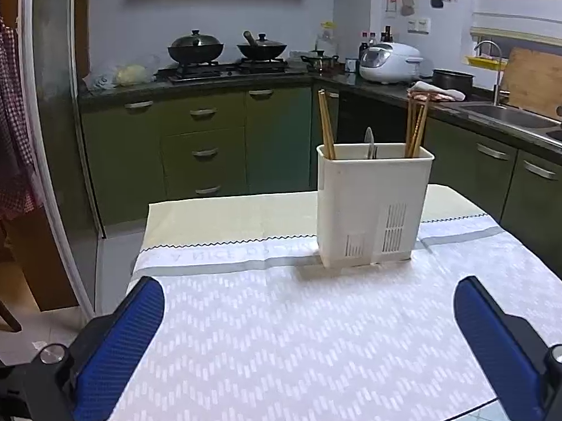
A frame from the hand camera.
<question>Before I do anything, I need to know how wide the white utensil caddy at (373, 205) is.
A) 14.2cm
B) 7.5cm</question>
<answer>A</answer>
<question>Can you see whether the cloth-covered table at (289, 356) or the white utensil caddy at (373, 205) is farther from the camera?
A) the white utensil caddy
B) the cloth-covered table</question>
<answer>A</answer>
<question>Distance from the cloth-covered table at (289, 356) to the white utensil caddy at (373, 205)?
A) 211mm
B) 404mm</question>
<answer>A</answer>
